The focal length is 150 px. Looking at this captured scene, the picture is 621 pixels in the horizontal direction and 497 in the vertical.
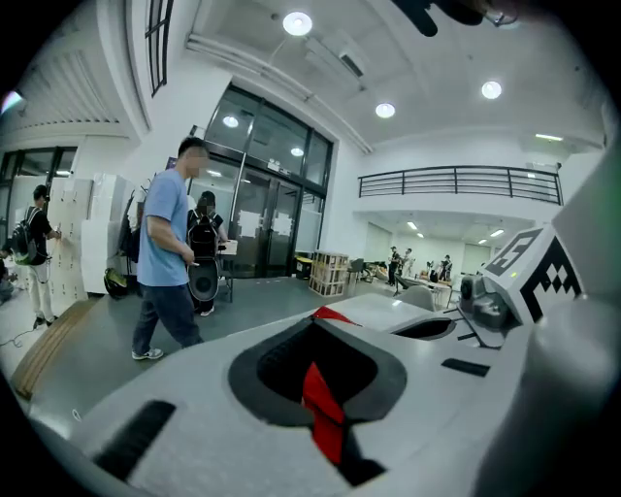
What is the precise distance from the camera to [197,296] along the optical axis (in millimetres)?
1202

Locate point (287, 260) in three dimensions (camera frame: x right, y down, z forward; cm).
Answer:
(-62.3, 33.0, 385.6)

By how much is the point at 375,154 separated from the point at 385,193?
5.524ft

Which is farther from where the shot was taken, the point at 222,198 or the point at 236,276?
the point at 236,276

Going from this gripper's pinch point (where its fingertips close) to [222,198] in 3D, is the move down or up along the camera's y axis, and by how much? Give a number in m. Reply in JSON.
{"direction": "up", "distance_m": 1.045}

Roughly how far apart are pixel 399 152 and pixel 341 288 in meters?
4.743

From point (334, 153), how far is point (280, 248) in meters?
3.448

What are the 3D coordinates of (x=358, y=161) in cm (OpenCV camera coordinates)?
(174.0, -319.3, 481.3)

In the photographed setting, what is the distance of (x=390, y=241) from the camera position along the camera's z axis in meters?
7.415

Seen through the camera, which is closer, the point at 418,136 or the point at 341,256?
the point at 341,256

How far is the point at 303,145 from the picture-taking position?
3688mm

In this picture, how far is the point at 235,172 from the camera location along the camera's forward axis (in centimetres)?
265.0

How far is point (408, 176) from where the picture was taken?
371.0 cm

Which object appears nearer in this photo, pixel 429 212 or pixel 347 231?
pixel 429 212

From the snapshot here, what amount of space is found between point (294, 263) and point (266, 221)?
136.4 centimetres

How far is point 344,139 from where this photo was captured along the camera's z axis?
4.201m

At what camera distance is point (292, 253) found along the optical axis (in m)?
3.881

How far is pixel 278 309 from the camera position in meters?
2.123

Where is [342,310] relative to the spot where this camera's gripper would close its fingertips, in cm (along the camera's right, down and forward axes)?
(16.8, 30.0, 68.1)

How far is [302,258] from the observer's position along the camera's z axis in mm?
4034

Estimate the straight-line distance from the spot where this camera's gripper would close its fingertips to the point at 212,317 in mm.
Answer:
2003

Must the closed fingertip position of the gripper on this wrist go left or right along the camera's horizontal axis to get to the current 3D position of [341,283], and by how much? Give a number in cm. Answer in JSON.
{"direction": "right", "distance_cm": 64.3}

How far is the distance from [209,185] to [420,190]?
5241 millimetres

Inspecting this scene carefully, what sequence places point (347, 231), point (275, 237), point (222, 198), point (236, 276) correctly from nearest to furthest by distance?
point (222, 198) < point (236, 276) < point (275, 237) < point (347, 231)

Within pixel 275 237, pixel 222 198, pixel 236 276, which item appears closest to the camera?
pixel 222 198

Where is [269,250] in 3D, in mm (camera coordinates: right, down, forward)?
(-1009, 65, 3458)

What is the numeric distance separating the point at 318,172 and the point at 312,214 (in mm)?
1349
